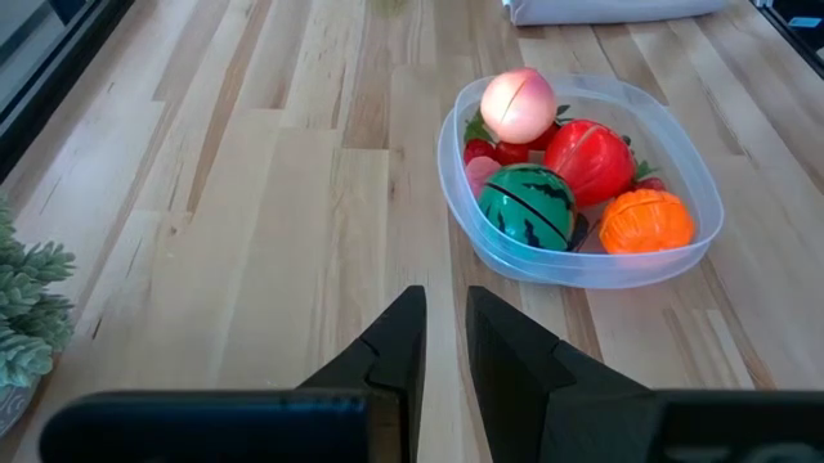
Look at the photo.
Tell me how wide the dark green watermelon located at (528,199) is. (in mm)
around 56 mm
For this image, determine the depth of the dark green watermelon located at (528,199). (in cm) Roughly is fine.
around 24 cm
